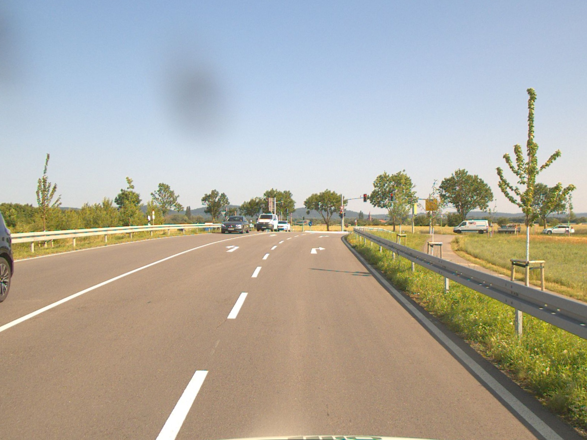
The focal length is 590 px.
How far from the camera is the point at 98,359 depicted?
634cm

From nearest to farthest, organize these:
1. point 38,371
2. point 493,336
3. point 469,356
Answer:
point 38,371
point 469,356
point 493,336

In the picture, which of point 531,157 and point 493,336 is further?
point 531,157

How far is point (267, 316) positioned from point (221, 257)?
12216 millimetres

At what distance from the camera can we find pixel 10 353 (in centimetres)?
649

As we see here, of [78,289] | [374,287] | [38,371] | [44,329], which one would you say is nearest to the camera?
[38,371]

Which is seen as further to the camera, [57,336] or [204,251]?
[204,251]

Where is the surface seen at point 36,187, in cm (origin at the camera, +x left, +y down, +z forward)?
(1368, -165, 3172)

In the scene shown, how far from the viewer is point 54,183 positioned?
1270 inches

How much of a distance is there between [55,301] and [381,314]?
561cm

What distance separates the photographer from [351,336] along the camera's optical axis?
7.72m

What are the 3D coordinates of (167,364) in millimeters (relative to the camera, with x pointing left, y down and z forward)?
(1317, 1438, 6202)

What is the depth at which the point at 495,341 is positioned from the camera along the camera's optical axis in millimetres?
7138

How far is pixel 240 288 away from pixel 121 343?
17.9 feet

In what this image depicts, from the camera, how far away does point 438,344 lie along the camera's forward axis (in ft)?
24.1

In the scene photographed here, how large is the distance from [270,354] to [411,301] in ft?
16.5

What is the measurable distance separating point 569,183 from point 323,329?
352 inches

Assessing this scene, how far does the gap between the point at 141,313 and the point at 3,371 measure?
3.52m

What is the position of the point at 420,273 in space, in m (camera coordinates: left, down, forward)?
(-3.14, 1.26, 14.61)

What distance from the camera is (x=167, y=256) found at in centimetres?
2143

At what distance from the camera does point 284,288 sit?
12719 mm

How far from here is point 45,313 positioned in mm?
9053
